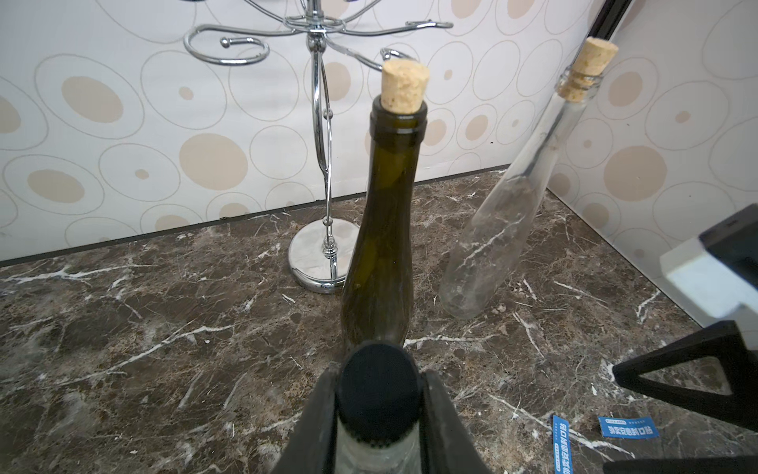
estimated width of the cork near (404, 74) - 1.9 centimetres
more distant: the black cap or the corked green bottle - the corked green bottle
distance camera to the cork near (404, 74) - 11.3 centimetres
